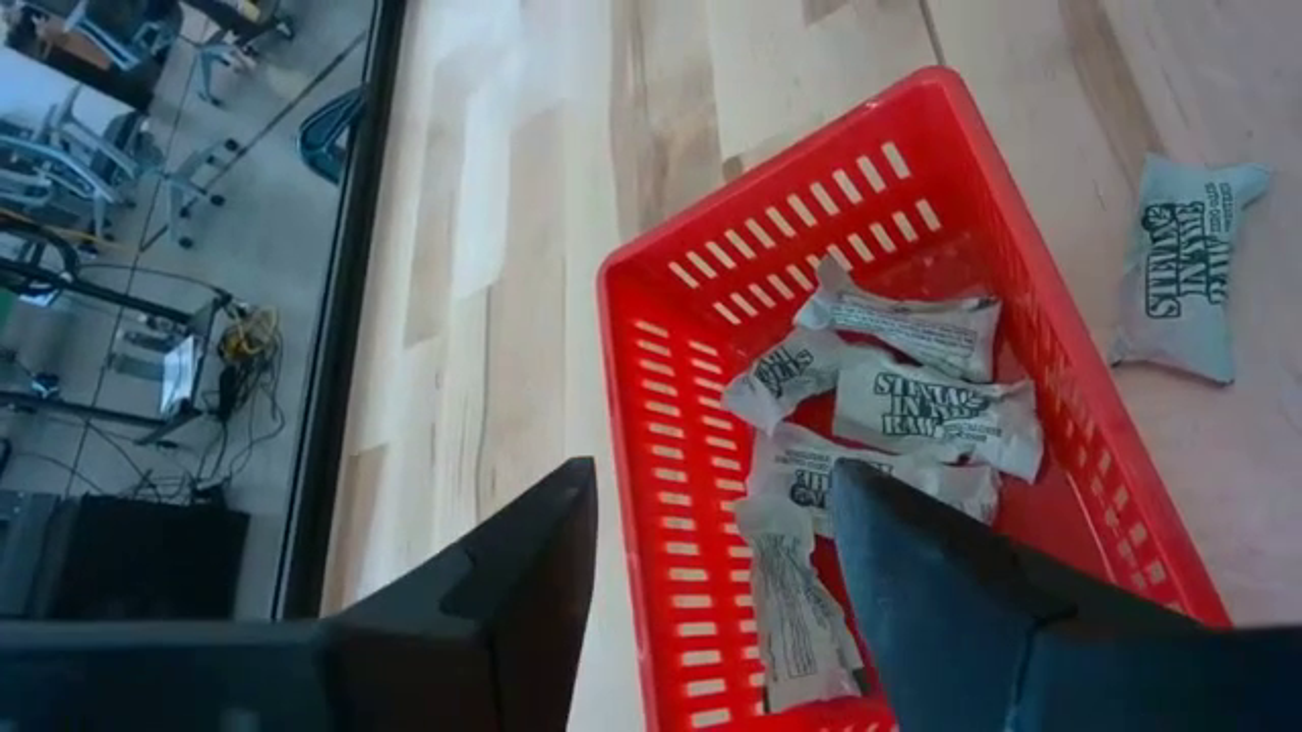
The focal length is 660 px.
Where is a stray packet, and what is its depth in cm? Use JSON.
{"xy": [1172, 334], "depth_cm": 15.3}
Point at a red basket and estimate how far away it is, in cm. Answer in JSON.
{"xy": [888, 194], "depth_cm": 18.2}
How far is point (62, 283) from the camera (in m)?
3.067
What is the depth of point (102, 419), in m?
3.115
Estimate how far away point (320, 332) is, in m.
0.420
